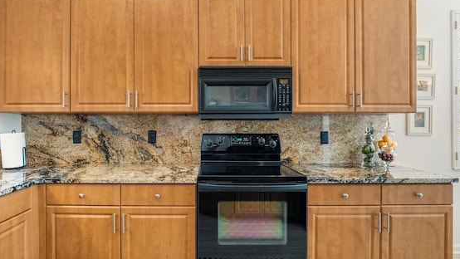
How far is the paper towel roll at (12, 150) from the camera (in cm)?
231.4
